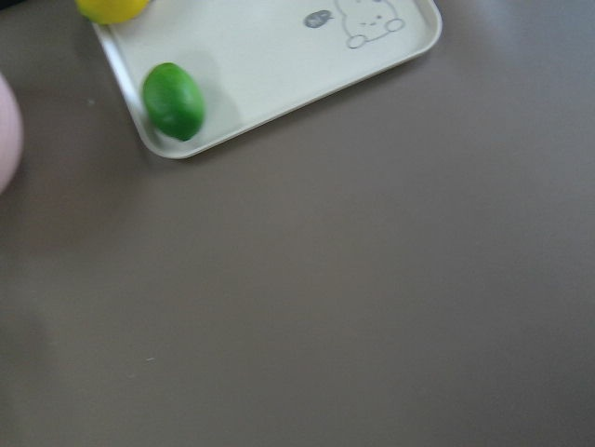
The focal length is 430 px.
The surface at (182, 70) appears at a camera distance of 384 mm.
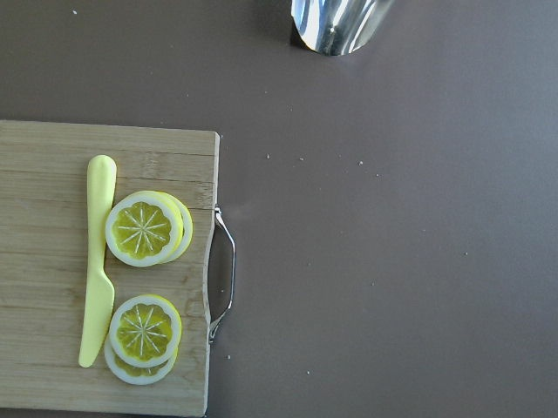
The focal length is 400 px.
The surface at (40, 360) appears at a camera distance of 333 mm.
